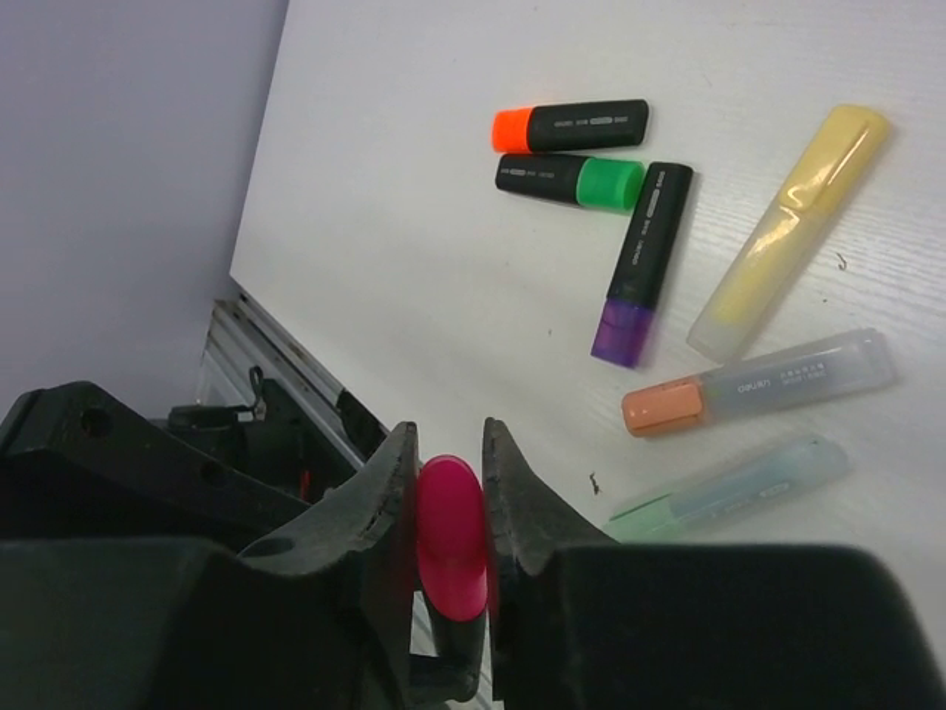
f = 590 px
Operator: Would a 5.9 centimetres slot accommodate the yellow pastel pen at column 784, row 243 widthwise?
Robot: Yes.
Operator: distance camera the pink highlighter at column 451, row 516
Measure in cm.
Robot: 12.9
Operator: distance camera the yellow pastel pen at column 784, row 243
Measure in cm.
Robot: 24.6
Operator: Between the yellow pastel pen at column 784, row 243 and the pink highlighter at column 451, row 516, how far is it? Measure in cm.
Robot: 19.8
